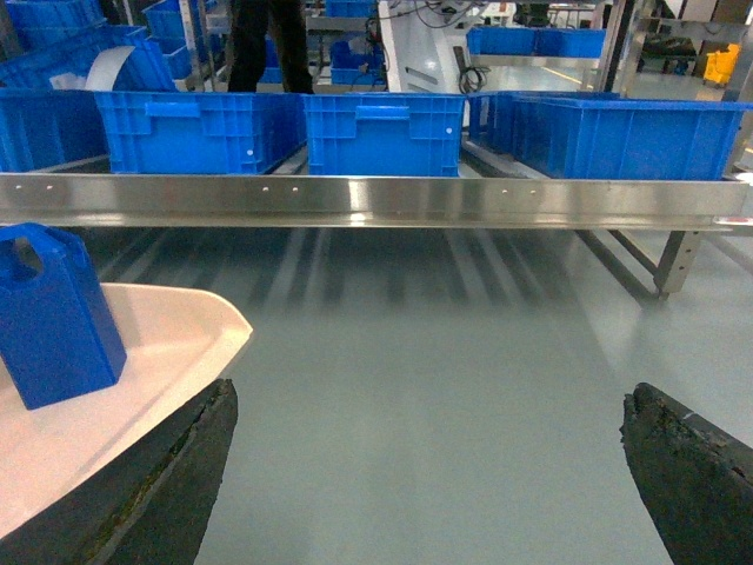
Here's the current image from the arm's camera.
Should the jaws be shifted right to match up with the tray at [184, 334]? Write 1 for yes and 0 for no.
0
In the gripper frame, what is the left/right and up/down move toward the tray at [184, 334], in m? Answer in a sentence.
The alignment correction needed for the tray at [184, 334] in the tool frame is 0.141 m left and 0.106 m down.
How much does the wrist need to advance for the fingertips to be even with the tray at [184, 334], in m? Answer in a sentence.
In the pointing direction, the distance still to close between the jaws and the tray at [184, 334] is 0.170 m.
